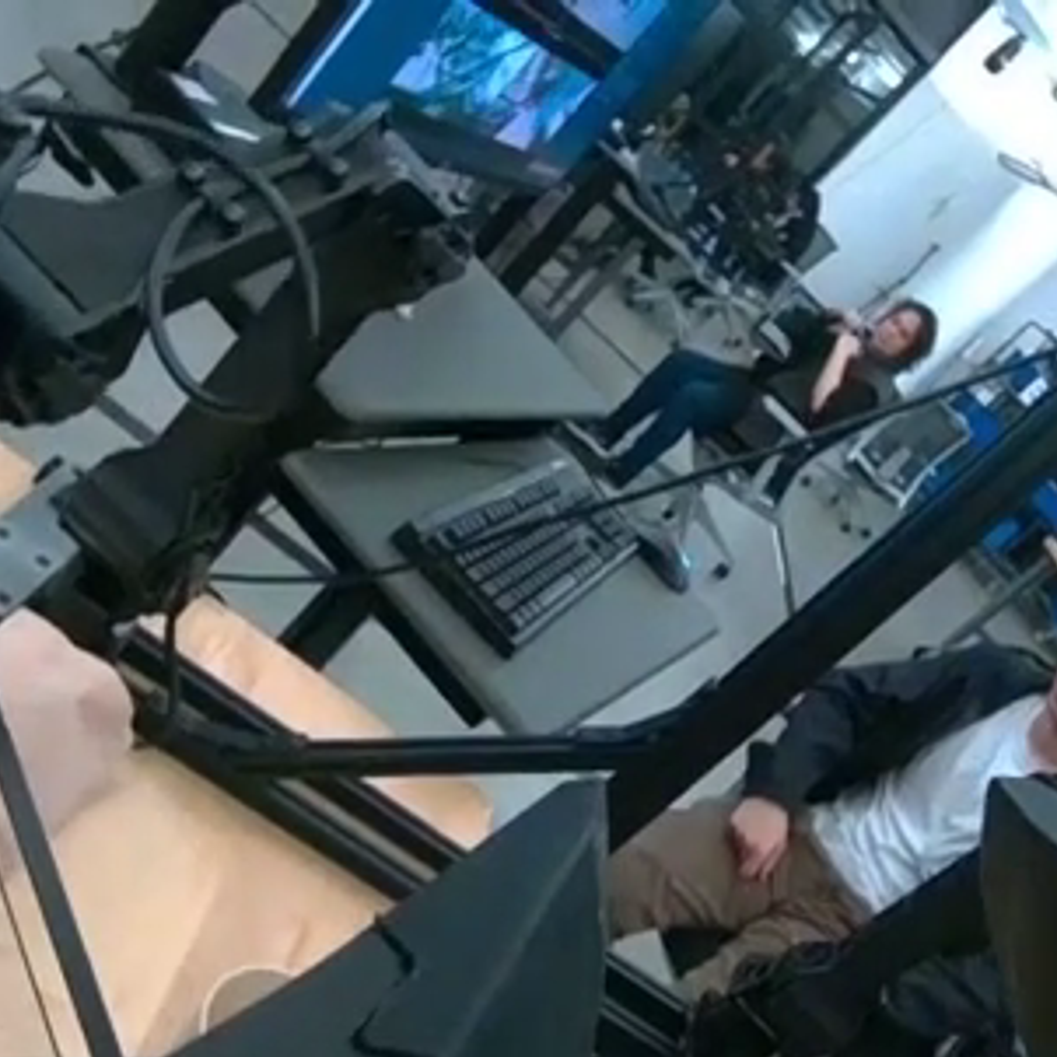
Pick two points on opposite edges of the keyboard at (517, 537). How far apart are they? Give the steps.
Actual size ≈ 14.8 cm
Edges: (481, 493), (571, 604)
Size in pixels = √((571 - 481)² + (604 - 493)²) = 143 px
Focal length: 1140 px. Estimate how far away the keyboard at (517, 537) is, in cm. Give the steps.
Depth = focal length · actual size / size in pixels = 1140 · 14.8 / 143 = 118.0 cm
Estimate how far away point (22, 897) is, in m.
0.457
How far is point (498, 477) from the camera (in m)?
1.276
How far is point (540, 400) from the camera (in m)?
1.355
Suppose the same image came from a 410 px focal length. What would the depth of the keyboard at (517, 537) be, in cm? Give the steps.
Depth = focal length · actual size / size in pixels = 410 · 14.8 / 143 = 42.4 cm
